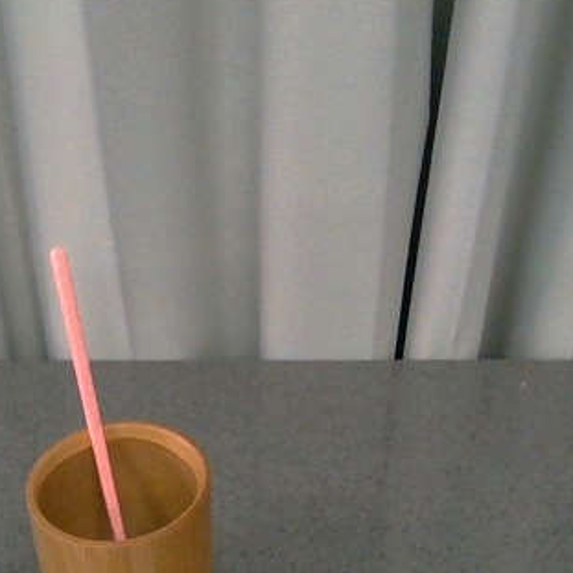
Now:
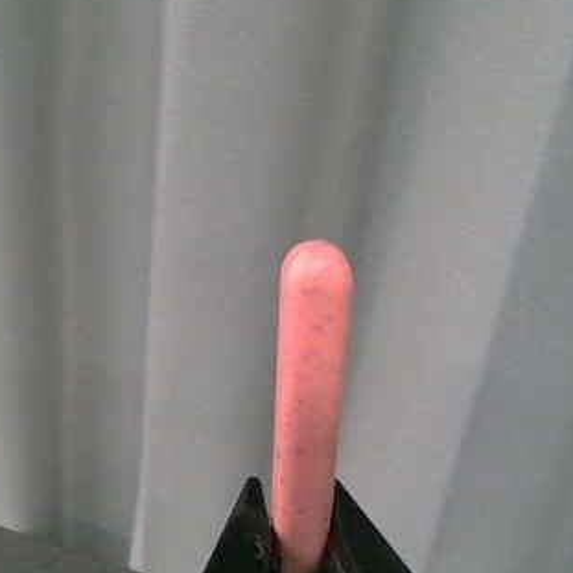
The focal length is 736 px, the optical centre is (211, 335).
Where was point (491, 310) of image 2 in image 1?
[80, 37]
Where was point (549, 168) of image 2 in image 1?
out of view
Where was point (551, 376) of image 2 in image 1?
[145, 85]
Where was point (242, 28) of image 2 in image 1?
out of view
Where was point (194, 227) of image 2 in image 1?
out of view
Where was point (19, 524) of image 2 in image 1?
out of view
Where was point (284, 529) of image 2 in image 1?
on the gripper
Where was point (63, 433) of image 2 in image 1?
out of view
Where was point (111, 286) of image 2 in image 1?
out of view
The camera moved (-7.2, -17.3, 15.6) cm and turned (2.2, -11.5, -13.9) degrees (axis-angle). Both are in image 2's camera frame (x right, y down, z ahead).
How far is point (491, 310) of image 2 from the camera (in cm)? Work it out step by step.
Same point in image 1: (80, 37)
Lens distortion: small
Without the rotation = (80, 37) rotated by (-2.2, 11.5, 13.9) degrees = (299, 66)
Parallax in y = 66 - 310 = -244 px
Pixels from centre = 66 - 335 = -269 px
Depth = (focal length · move down - pixels from centre · move ahead) / parallax = (736 · (-17.3) - (-269) · 15.6) / (-244) = (-12732.8 - (-4196.4)) / (-244) = -8536.4 / (-244) = 35.0 cm
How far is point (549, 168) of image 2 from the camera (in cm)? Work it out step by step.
Same point in image 1: out of view, so can't triangulate
Estimated depth ≈ 31.2 cm
